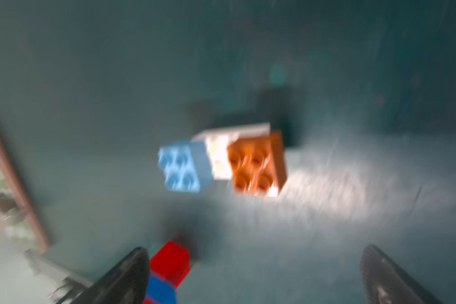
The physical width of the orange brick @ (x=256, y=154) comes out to 3.4 cm.
